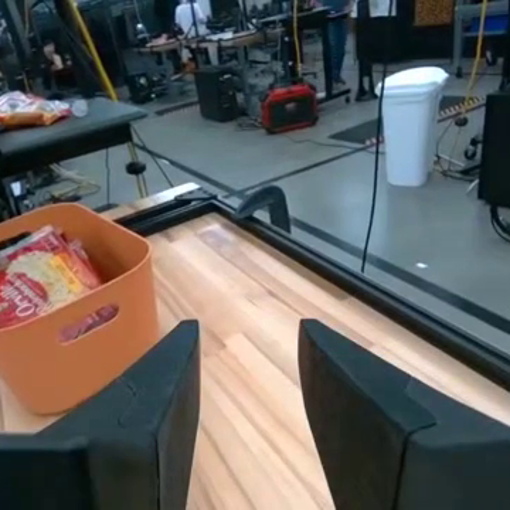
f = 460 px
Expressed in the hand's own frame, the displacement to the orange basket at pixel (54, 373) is 15.2 cm left, 18.8 cm down and 25.6 cm forward.
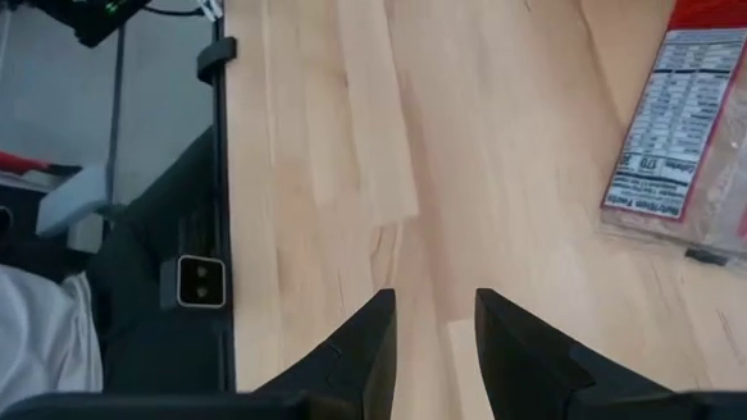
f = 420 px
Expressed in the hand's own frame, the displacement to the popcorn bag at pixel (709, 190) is 14.5 cm right, 0.3 cm up and 10.7 cm forward.
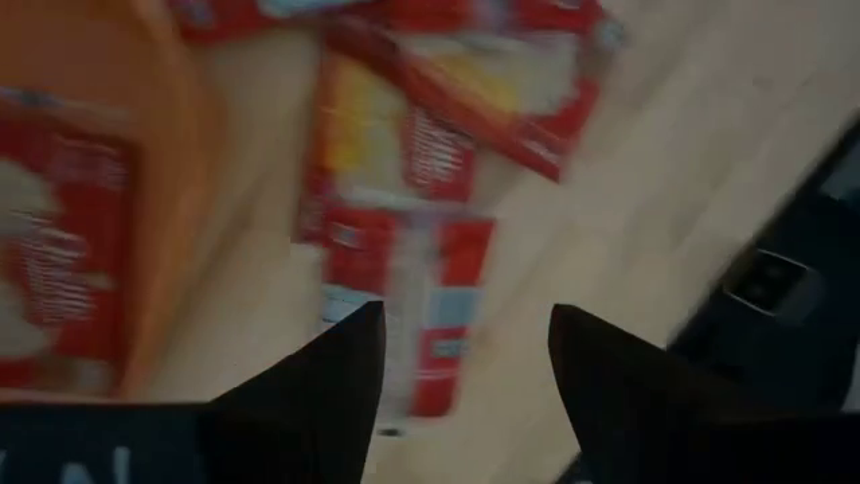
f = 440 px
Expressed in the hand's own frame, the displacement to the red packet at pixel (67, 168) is 19.9 cm left, 1.7 cm up and 12.6 cm forward.
